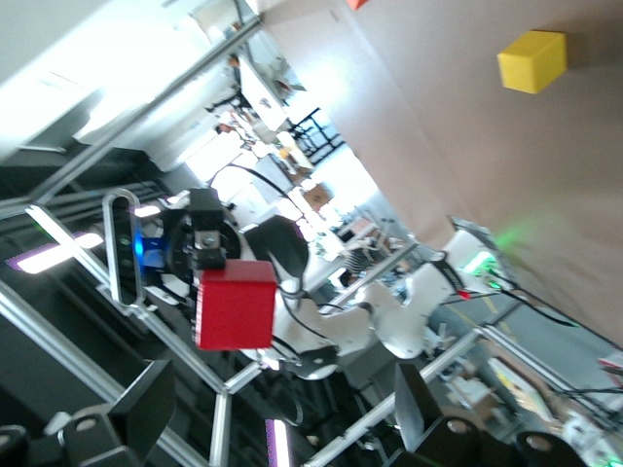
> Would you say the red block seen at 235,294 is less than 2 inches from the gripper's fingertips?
No
